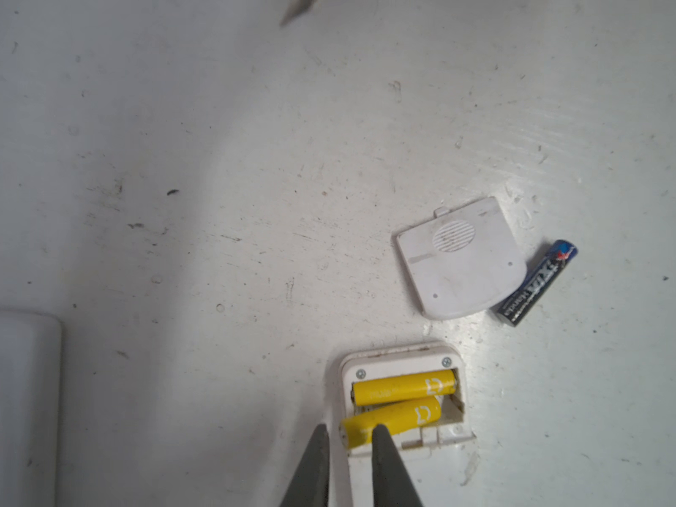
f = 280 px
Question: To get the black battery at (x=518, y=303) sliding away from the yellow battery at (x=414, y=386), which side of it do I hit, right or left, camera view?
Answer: Left

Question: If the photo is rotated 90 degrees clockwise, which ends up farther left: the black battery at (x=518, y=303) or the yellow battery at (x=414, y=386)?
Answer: The yellow battery

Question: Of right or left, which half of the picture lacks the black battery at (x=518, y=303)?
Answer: Left

